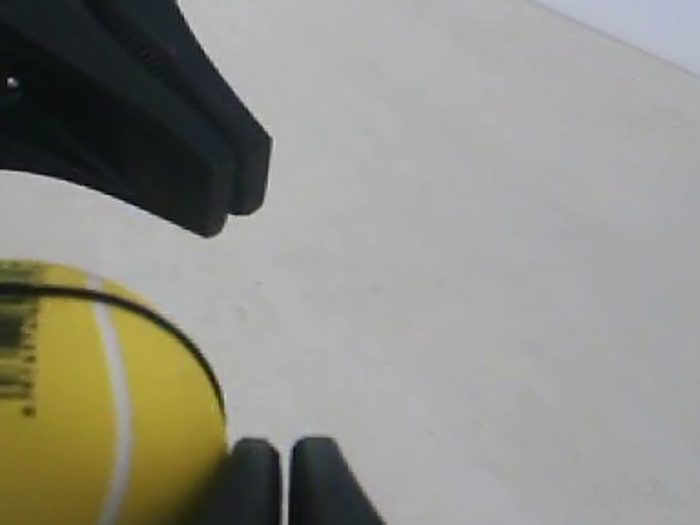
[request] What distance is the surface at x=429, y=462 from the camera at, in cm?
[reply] 33.7
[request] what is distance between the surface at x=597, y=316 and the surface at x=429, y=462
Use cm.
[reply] 12.4
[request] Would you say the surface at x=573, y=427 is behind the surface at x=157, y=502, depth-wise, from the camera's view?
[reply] Yes
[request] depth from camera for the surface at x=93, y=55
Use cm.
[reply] 15.8
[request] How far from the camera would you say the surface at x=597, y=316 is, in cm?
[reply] 41.5
